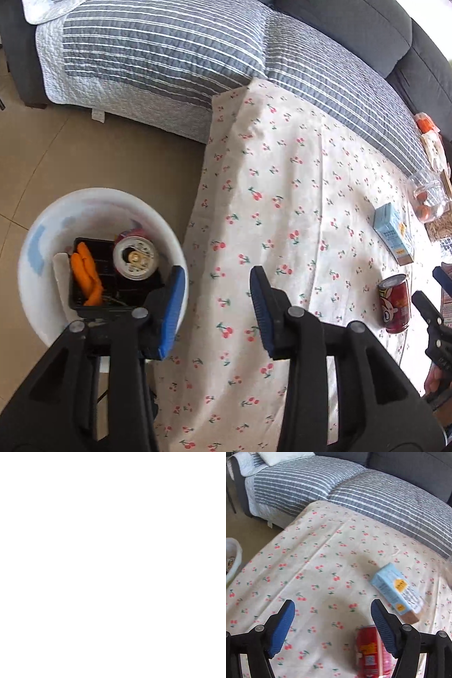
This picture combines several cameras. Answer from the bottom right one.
- How far back from point (281, 660) is the pale blue carton at (397, 590) along the optical axis (m)? Tell me briefly.
- Around 0.059 m deeper.
- How do point (382, 599) and point (369, 638) compare, which is closer to the camera? Tell me briefly.
- Going with point (369, 638).
- At what distance from the camera does the upright red can at (370, 653) appear (m)? Tell me briefly.
- Depth: 0.141 m.
